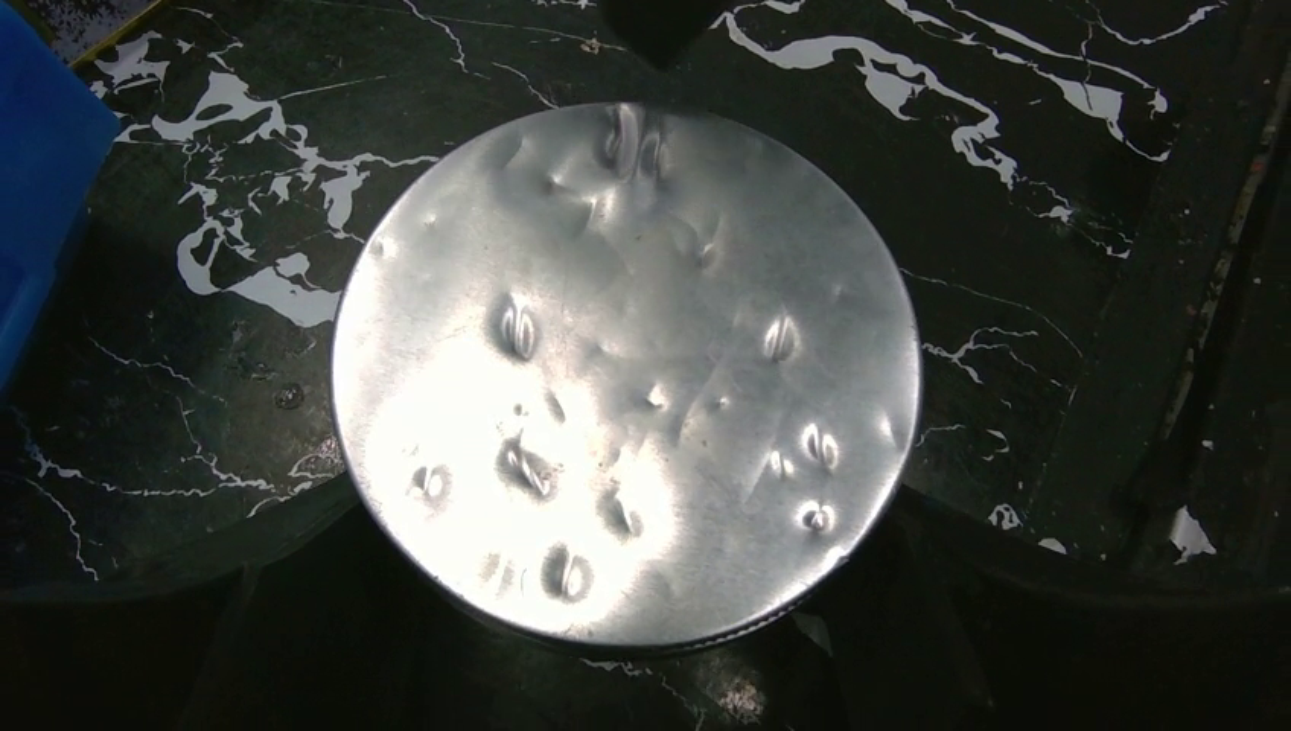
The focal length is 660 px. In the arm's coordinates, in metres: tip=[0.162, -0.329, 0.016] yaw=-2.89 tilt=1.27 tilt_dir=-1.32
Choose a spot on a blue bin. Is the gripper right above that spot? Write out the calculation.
Blue bin: at (60, 128)
Going straight down, the gripper lands at: (623, 450)
Error right in the picture ≈ -0.123 m
Error up in the picture ≈ 0.060 m
Picture right, in the arm's axes = (cos(yaw), sin(yaw)) = (cos(-2.89), sin(-2.89)) = (-0.969, -0.249)
Picture up, in the arm's axes = (-sin(yaw), cos(yaw)) = (0.249, -0.969)
Move = error right × picture right + error up × picture up = -0.123 × (-0.969, -0.249) + 0.060 × (0.249, -0.969) = (0.134, -0.028) m
New position = tip + move = (0.162, -0.329) + (0.134, -0.028) = (0.296, -0.357) m
Distance to move = √(0.134² + (-0.028)²) = 0.137 m
Lined up (within 0.02 m)? 0.137 ≥ 0.02, so no
